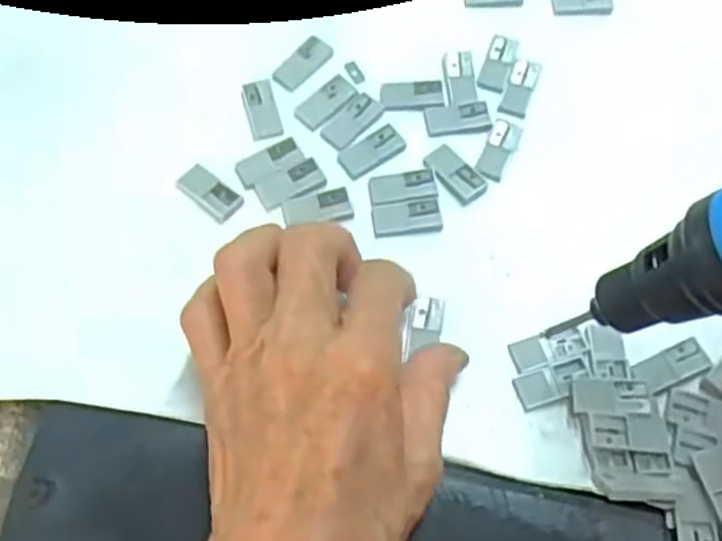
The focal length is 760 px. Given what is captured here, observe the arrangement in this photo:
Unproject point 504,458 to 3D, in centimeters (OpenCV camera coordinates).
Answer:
(4.9, 6.5, 26.2)

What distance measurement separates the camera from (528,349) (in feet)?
0.938

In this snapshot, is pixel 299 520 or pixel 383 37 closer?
pixel 299 520

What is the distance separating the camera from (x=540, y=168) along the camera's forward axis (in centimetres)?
32.2

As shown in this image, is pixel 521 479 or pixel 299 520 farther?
pixel 521 479

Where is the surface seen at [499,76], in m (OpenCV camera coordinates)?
(0.062, -0.087, 0.341)

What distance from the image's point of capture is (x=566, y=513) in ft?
0.825

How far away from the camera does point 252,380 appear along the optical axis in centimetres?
22.4

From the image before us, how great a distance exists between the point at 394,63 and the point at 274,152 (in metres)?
0.073

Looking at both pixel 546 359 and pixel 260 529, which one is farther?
pixel 546 359

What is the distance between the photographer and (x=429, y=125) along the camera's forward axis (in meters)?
0.329

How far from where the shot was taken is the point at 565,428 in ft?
0.901

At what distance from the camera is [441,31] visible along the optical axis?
354 millimetres

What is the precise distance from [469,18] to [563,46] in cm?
4.6

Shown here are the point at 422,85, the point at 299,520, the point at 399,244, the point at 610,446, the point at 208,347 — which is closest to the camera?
the point at 299,520

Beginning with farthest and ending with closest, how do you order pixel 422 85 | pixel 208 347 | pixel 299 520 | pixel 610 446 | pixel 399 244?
1. pixel 422 85
2. pixel 399 244
3. pixel 610 446
4. pixel 208 347
5. pixel 299 520

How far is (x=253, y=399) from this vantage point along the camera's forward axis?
22.0 centimetres

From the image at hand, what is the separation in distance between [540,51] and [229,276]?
0.645 feet

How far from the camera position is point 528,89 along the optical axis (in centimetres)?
33.9

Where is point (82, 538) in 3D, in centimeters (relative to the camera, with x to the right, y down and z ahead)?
(-9.0, 8.7, 24.6)

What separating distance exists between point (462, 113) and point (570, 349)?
4.50 inches

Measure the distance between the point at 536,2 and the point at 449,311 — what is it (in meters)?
0.170

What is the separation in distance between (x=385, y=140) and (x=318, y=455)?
0.530 feet
